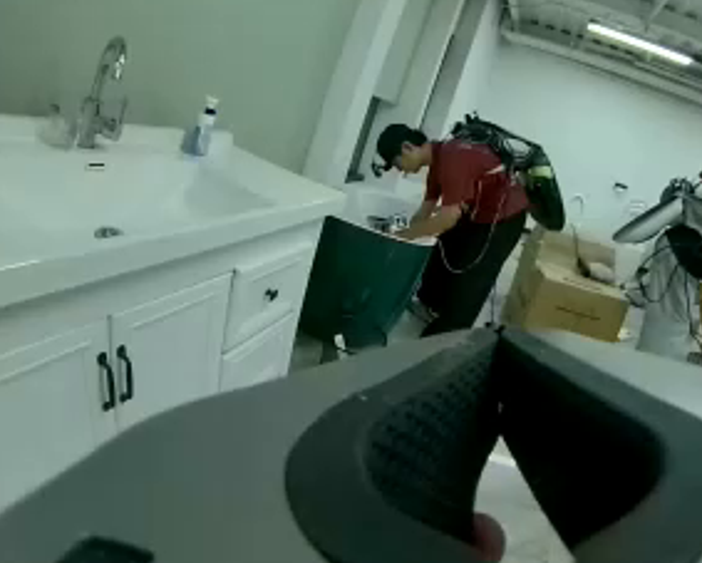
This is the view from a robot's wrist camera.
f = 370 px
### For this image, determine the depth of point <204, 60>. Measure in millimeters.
Close to 1165 mm.

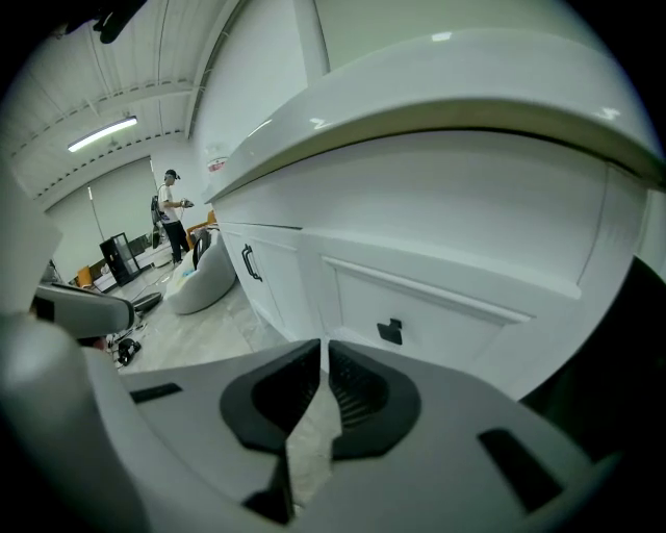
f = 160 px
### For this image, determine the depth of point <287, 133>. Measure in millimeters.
Close to 109 mm.

